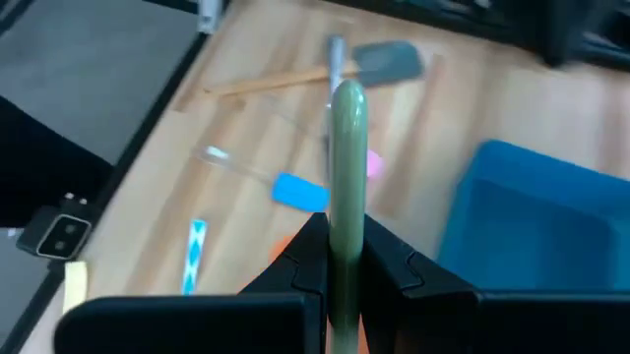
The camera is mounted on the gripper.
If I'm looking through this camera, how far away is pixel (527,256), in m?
About 0.328 m.
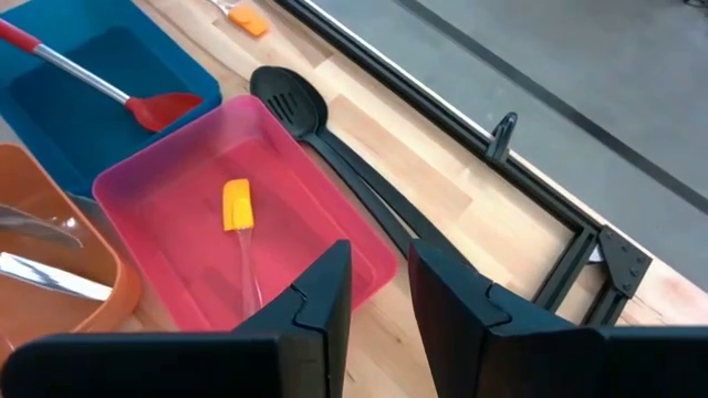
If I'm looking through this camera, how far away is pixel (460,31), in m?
About 1.767 m.
